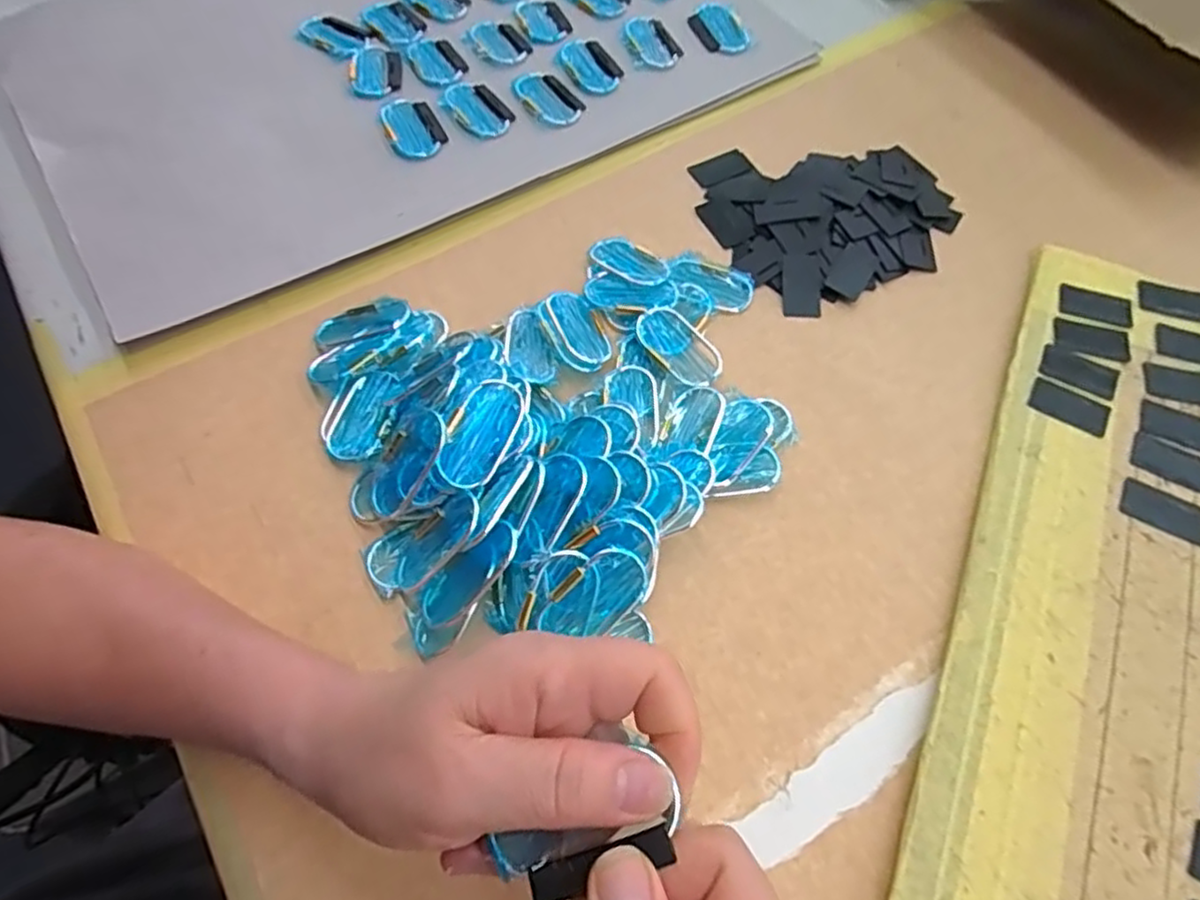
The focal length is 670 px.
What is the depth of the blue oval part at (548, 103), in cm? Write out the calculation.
Edge pixels: (522, 75), (573, 124)
Real size: about 5.4 cm
Size in the image = sqrt((573 - 522)^2 + (124 - 75)^2) = 71 px
Distance = focal length * real size / size in the image = 670 * 5.4 / 71 = 51.0 cm
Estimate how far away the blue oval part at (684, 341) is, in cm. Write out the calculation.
Edge pixels: (643, 312), (715, 381)
Real size: about 6.0 cm
Size in the image = sqrt((715 - 643)^2 + (381 - 312)^2) = 100 px
Distance = focal length * real size / size in the image = 670 * 6.0 / 100 = 40.2 cm
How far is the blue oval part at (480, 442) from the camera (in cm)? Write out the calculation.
Edge pixels: (505, 381), (455, 490)
Real size: about 6.0 cm
Size in the image = sqrt((505 - 455)^2 + (490 - 381)^2) = 120 px
Distance = focal length * real size / size in the image = 670 * 6.0 / 120 = 33.5 cm
